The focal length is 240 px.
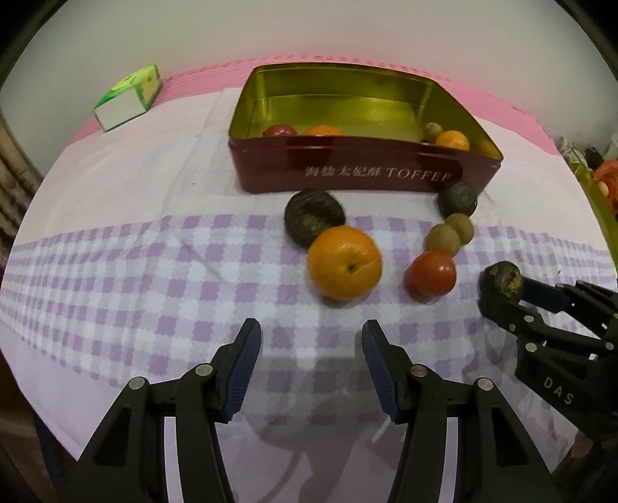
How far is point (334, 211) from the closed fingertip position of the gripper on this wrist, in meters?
0.070

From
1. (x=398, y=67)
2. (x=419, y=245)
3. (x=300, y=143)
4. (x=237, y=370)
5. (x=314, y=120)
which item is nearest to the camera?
(x=237, y=370)

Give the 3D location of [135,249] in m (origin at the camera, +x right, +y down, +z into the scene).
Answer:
(-0.142, -0.012, 0.154)

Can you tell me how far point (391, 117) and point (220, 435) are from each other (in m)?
0.343

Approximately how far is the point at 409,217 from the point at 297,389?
145 mm

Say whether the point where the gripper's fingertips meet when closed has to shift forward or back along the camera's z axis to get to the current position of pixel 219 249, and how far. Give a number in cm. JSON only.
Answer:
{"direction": "forward", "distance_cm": 2.4}

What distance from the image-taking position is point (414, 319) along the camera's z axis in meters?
0.140

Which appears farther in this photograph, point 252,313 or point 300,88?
point 300,88

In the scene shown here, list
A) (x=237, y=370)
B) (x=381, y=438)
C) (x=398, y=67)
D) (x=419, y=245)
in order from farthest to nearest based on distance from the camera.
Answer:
1. (x=398, y=67)
2. (x=419, y=245)
3. (x=381, y=438)
4. (x=237, y=370)

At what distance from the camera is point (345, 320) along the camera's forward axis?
0.139m

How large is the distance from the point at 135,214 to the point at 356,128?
0.773ft

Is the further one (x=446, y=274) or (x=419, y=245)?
(x=419, y=245)

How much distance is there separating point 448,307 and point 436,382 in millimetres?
91

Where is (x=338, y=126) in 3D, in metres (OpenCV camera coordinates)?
(0.028, -0.146, 0.221)

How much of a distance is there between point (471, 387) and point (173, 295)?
0.172 m

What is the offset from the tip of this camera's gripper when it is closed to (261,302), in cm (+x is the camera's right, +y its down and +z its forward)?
(-3.0, -1.2, 1.1)

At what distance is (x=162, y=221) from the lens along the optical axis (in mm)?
164

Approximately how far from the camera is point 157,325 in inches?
5.15

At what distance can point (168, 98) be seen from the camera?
27.6 centimetres

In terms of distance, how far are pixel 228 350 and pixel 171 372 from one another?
67 mm

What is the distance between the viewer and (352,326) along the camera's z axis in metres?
0.138

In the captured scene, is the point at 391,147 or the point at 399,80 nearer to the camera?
the point at 391,147

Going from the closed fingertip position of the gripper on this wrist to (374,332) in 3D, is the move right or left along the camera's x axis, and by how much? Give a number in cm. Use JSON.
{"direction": "right", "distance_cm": 2.9}

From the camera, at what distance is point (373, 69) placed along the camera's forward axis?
21.6cm

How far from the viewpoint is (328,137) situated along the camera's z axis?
0.138 metres

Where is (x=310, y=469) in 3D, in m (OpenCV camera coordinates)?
(-0.001, 0.118, 0.100)

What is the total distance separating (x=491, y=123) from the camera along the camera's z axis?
0.916 feet
